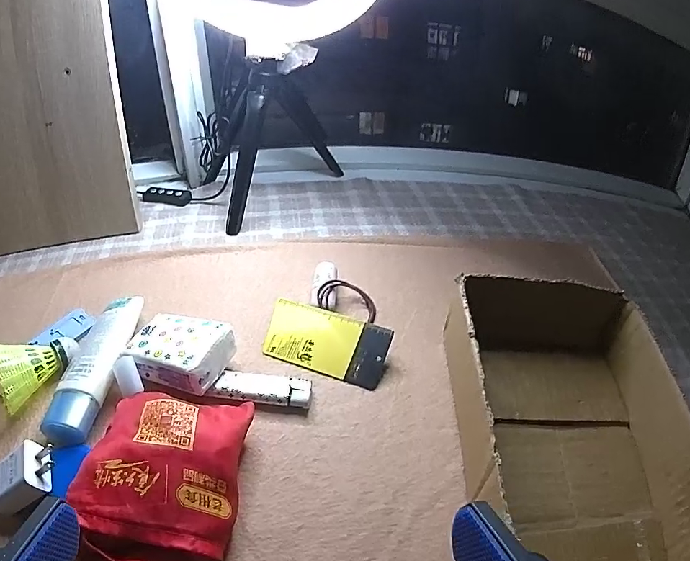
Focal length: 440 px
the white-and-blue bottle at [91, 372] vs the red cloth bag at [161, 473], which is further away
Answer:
The white-and-blue bottle
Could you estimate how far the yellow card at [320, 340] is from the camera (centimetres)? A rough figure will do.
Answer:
34 cm
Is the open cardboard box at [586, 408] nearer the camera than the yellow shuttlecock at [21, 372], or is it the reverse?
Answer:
The yellow shuttlecock
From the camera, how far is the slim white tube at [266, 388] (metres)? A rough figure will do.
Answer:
0.30 m
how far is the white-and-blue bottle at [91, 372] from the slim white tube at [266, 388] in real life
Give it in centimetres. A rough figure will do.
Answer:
13 cm
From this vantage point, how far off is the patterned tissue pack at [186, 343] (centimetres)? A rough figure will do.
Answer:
30 cm
